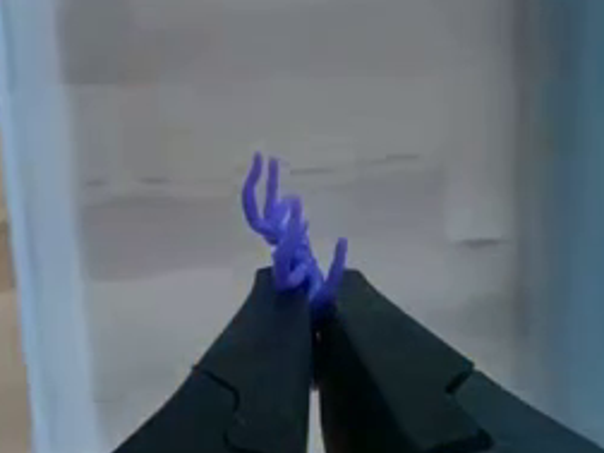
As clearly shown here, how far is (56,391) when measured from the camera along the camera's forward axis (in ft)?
0.582

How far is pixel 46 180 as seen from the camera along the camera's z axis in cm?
16.6

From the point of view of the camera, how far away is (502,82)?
7.23 inches

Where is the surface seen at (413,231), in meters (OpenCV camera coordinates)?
(0.026, 0.001, 0.188)

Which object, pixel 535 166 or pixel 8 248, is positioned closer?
pixel 8 248

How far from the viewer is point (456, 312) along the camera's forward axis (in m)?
0.193

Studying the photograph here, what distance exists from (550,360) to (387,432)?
0.145 metres

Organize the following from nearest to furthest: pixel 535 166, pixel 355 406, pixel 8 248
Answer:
pixel 355 406, pixel 8 248, pixel 535 166

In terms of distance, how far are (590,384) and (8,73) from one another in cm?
16.2

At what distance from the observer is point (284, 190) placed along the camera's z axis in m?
0.179

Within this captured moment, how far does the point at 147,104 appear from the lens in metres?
0.167

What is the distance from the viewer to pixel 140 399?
0.182 m

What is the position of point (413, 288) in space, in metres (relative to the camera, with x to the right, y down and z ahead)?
(0.026, 0.015, 0.190)

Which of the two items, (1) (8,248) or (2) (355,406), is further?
(1) (8,248)

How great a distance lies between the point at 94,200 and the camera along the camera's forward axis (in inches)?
6.66

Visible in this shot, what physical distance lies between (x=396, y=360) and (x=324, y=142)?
0.346 ft

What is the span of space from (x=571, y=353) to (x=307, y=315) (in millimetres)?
136
